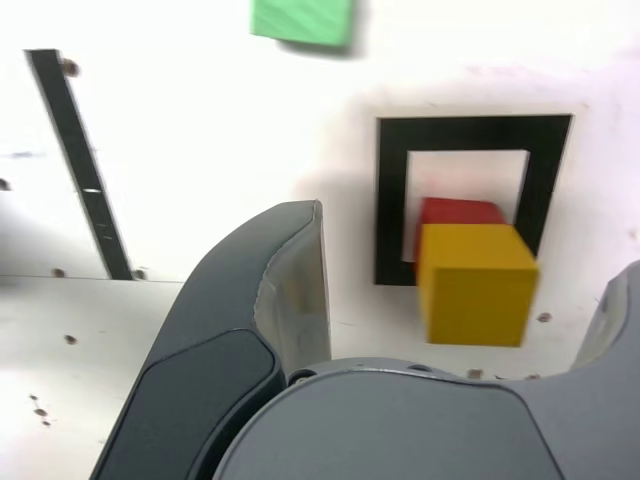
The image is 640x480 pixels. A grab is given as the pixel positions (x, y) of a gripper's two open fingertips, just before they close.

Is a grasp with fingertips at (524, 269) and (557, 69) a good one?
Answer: No

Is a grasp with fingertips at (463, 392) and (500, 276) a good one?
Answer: No

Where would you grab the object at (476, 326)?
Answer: [[392, 294], [544, 236]]

